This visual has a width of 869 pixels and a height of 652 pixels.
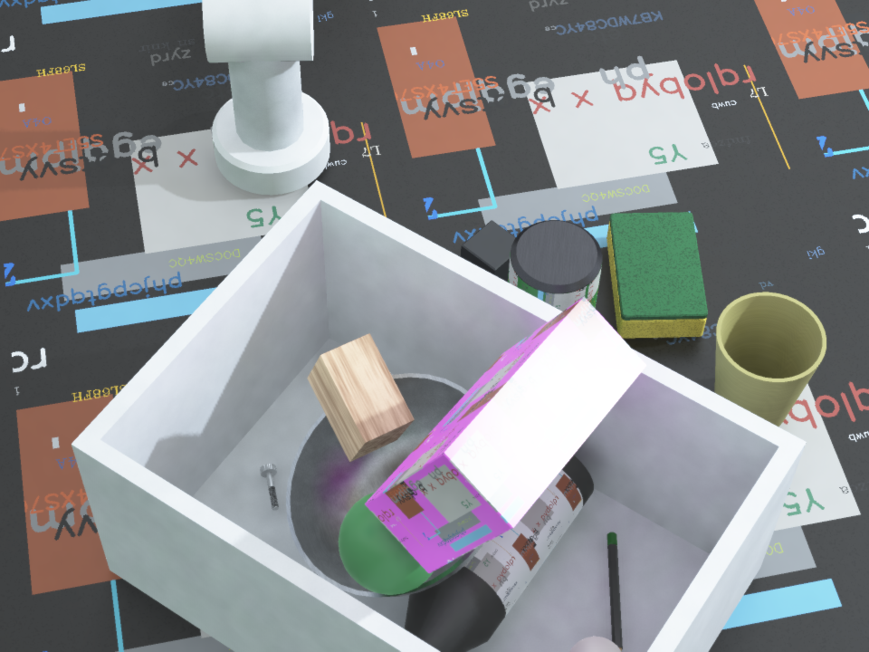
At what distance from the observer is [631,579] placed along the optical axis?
3.948 feet

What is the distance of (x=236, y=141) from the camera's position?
1.39 m

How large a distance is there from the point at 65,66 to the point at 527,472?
2.278 ft

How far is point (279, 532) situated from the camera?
4.006 feet

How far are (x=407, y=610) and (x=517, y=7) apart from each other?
62.3cm

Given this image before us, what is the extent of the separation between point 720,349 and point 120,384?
0.45m

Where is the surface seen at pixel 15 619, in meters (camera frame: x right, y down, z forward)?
(-0.289, 0.203, 1.182)

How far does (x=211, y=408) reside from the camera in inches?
46.93

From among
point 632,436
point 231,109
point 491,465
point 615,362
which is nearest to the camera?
point 491,465

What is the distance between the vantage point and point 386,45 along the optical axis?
4.938 ft

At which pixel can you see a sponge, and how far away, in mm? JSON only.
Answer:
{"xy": [656, 275], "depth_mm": 1324}

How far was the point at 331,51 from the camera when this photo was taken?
1.50m

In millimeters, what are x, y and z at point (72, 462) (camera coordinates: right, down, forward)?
(-266, 100, 1255)

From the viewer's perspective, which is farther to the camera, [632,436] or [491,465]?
[632,436]

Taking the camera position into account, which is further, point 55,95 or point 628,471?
point 55,95

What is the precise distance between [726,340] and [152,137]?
20.32 inches

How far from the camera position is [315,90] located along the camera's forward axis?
1.47 m

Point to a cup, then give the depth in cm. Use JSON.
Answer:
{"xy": [767, 350], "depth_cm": 128.2}

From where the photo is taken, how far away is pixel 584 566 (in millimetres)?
1208
